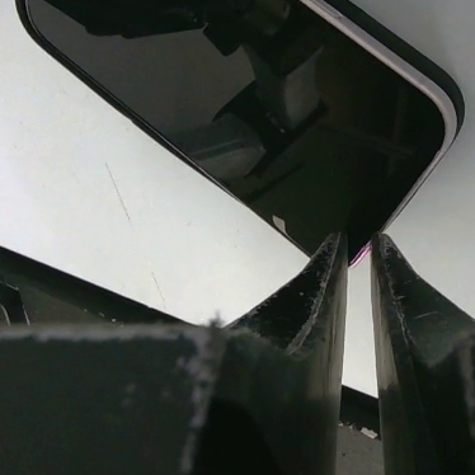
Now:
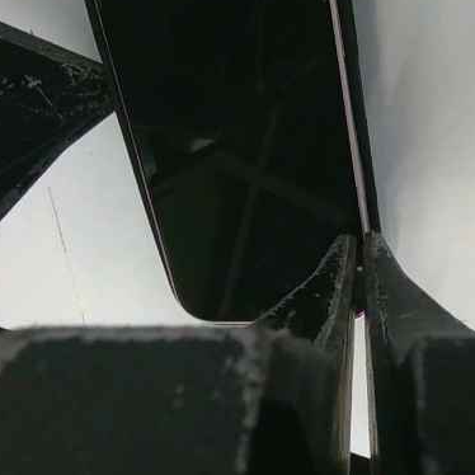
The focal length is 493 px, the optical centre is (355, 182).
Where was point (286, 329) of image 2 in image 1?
on the gripper
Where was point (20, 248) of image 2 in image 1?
[103, 219]
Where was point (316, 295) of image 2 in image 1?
on the gripper
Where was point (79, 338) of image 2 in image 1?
on the gripper
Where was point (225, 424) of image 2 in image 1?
on the gripper
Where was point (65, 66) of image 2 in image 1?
moved
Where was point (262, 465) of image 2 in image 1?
on the gripper
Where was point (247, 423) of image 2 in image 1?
on the gripper
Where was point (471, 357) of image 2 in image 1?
on the gripper
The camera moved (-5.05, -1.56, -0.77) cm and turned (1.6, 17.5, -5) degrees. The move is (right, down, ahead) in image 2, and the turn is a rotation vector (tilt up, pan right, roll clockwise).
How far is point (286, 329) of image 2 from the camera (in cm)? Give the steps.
Match in image 1: it moves with the camera, so can't triangulate
Estimated depth: about 7.8 cm
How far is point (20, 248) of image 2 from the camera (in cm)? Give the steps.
Match in image 1: (103, 219)
Lens distortion: small
Corrected for the turn = (103, 219) rotated by (-1.6, -17.5, 5) degrees = (-135, 209)
Shift in x = -135 - 20 = -155 px
Pixels from centre = -135 - 355 = -490 px
Depth = (focal length * move right - pixels from centre * move ahead) / shift = (493 * (-5.05) - (-490) * (-0.77)) / (-155) = (-2489.65 - 377.3) / (-155) = -2866.95 / (-155) = 18.5 cm
